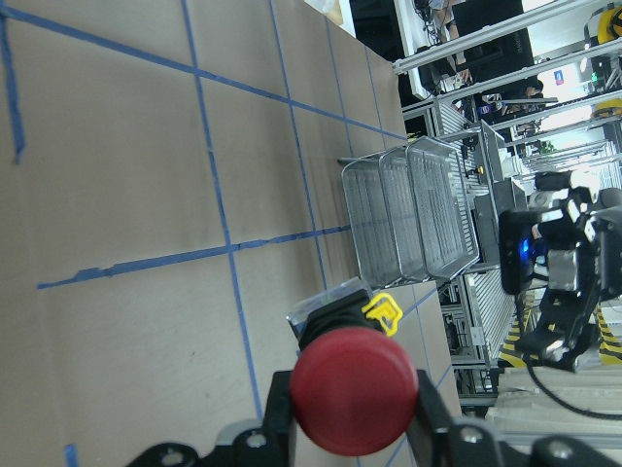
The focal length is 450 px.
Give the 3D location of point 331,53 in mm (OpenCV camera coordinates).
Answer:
(41, -407, 1008)

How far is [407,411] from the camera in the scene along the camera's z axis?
0.129 metres

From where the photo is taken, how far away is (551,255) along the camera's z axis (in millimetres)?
340

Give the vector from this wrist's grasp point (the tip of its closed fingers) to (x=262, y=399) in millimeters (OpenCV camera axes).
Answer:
(-81, 163, 445)

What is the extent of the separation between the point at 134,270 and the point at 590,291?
0.408m

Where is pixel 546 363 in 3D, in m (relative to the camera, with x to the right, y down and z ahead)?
(0.163, 0.089, 0.314)

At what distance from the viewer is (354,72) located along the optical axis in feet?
3.646

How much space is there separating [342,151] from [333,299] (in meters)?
0.819

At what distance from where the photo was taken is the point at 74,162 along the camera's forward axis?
423 mm

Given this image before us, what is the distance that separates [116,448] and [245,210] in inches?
13.16

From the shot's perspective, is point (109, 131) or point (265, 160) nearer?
point (109, 131)

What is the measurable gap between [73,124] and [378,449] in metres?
0.424

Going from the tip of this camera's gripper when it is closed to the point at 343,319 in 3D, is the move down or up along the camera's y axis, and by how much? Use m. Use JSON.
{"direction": "up", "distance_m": 0.028}

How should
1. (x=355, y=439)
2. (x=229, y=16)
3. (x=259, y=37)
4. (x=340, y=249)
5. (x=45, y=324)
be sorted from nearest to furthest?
(x=355, y=439) → (x=45, y=324) → (x=229, y=16) → (x=259, y=37) → (x=340, y=249)

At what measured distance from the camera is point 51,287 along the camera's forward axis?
1.263 ft

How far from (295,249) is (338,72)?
1.612ft

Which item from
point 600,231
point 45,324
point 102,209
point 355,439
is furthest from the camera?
point 102,209

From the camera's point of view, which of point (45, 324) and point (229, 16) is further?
point (229, 16)

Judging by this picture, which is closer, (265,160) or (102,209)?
(102,209)

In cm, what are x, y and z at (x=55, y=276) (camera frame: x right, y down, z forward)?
(-22.4, 3.6, 39.1)

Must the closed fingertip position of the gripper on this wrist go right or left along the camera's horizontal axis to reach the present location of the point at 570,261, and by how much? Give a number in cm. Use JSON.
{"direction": "right", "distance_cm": 17.6}

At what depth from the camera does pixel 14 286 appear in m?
0.360

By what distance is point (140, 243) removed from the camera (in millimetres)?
473

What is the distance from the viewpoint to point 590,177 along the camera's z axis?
0.337 meters

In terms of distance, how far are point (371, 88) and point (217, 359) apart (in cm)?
89.6

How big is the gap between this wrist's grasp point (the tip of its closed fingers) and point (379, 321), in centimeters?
2.9

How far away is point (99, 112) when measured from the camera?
0.457 m
